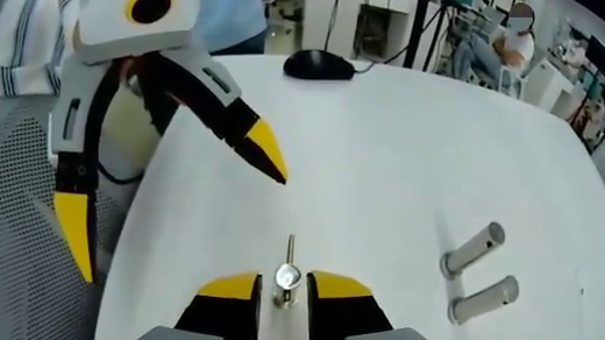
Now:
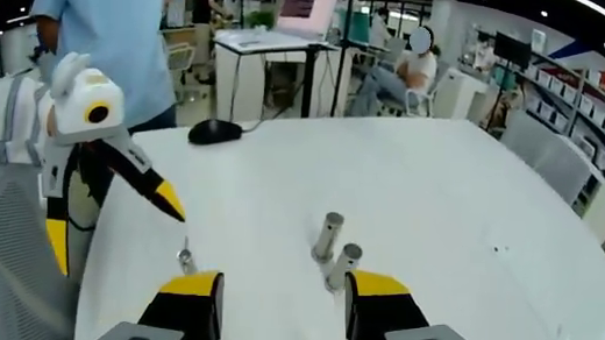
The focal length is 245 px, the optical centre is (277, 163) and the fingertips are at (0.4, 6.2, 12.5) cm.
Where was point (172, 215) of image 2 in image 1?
[268, 174]
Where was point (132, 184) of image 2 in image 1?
[206, 122]
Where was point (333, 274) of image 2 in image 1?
[462, 299]
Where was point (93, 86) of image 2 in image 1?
out of view
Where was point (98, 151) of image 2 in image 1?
[152, 70]
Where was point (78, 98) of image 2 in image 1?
out of view
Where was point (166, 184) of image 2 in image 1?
[263, 125]
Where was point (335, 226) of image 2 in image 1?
[495, 244]
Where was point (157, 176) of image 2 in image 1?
[249, 111]
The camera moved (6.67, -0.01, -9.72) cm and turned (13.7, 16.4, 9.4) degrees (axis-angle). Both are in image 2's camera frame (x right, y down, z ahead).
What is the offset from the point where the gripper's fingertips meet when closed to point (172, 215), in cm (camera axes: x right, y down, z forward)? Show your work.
Same point in image 1: (268, 174)
Lens distortion: too large to triangulate
Depth by eye: about 25.5 cm
Right of the camera: about -11.8 cm
Down from the camera: about 6.0 cm
From the fingertips = (right, down, depth) - fingertips = (-11.8, 6.0, 25.5) - (0.4, 6.2, 12.5) = (-12.2, -0.2, 13.0) cm
Between the fingers? no
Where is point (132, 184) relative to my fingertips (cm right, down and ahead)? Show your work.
Same point in image 1: (206, 122)
Lens distortion: too large to triangulate
Depth by eye: about 24.0 cm
Right of the camera: about -16.4 cm
Down from the camera: about 2.4 cm
From the fingertips = (right, down, depth) - fingertips = (-16.4, 2.4, 24.0) - (0.4, 6.2, 12.5) = (-16.8, -3.8, 11.5) cm
Between the fingers? no
